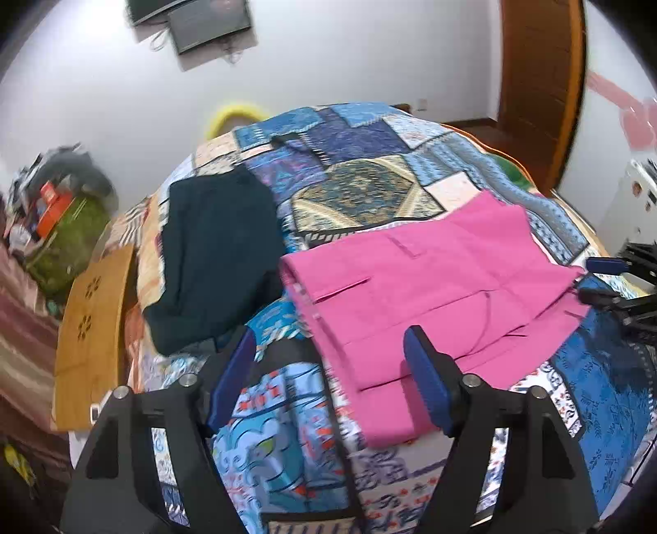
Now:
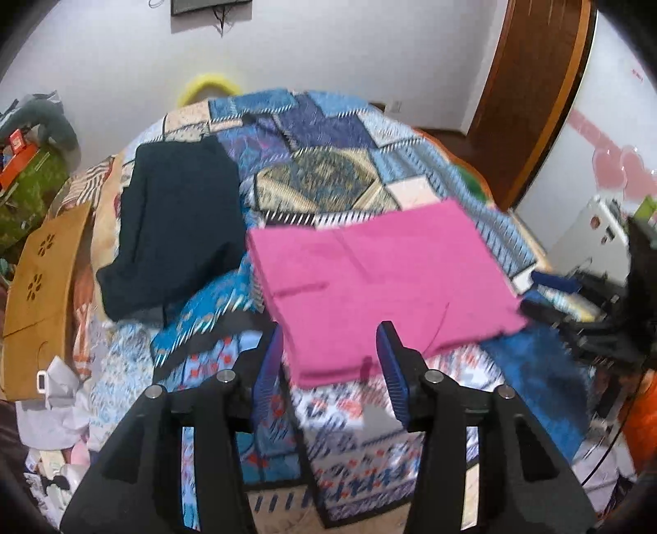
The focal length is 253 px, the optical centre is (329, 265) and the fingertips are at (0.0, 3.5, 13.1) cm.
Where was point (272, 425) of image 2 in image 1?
[321, 457]
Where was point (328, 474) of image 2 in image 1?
[377, 504]
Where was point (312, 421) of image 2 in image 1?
[361, 452]
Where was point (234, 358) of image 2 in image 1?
[281, 390]
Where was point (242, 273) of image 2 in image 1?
[287, 301]
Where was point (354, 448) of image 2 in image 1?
[405, 478]
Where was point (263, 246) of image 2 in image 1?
[302, 267]
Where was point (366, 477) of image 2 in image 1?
[416, 507]
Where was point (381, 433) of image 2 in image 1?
[433, 462]
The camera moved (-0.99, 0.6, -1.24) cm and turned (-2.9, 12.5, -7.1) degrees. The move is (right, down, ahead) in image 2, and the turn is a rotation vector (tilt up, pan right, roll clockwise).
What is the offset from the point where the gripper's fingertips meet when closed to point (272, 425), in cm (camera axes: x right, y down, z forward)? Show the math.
Match in image 1: (321, 457)
Lens distortion: too large to triangulate
Estimated depth ≈ 13.6 cm
Right of the camera ≈ -3.6 cm
Down from the camera ≈ 10.3 cm
Offset = (right, down, depth) - fingertips = (-3.6, 10.3, 13.6) - (0.0, 3.5, 13.1) = (-3.6, 6.8, 0.5) cm
If I closed now, would that point be between the fingertips? no
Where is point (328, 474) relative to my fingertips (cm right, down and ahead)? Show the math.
Match in image 1: (377, 504)
Lens distortion: too large to triangulate
Estimated depth ≈ 11.1 cm
Right of the camera ≈ -0.1 cm
Down from the camera ≈ 12.3 cm
Offset = (right, down, depth) - fingertips = (-0.1, 12.3, 11.1) - (0.0, 3.5, 13.1) = (-0.1, 8.8, -2.0) cm
If I closed now, would that point be between the fingertips? no
